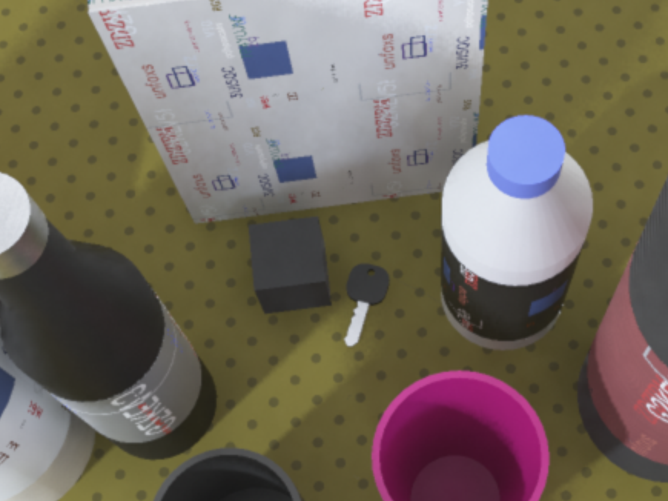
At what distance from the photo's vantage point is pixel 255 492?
0.54 metres

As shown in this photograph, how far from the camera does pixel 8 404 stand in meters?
0.45

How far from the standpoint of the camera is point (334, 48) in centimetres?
45.7

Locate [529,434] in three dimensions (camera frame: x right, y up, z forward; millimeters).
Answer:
(81, -76, 443)

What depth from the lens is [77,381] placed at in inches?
16.56

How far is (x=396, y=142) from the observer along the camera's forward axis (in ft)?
1.76

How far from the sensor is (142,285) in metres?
0.43

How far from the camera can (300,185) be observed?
56.8 centimetres

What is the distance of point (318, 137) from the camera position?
0.52 m

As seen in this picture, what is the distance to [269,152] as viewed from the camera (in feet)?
1.75
